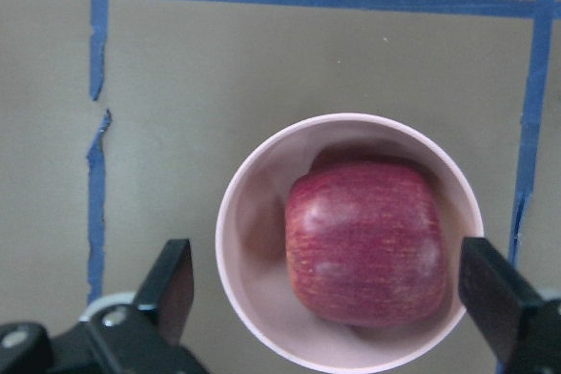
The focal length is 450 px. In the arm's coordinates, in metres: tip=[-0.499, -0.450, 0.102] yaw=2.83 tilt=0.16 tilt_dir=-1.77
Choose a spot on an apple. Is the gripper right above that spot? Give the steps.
Apple: at (367, 263)
Going straight down, the gripper lands at: (322, 233)
Error right in the picture ≈ 0.019 m
Error up in the picture ≈ -0.013 m
Picture right, in the arm's axes = (cos(yaw), sin(yaw)) = (cos(2.83), sin(2.83)) = (-0.952, 0.307)
Picture up, in the arm's axes = (-sin(yaw), cos(yaw)) = (-0.307, -0.952)
Move = error right × picture right + error up × picture up = 0.019 × (-0.952, 0.307) + (-0.013) × (-0.307, -0.952) = (-0.014, 0.018) m
New position = tip + move = (-0.499, -0.450) + (-0.014, 0.018) = (-0.513, -0.432) m
Length of the move = √((-0.014)² + 0.018²) = 0.023 m
Lined up (within 0.02 m)? 0.023 ≥ 0.02, so no
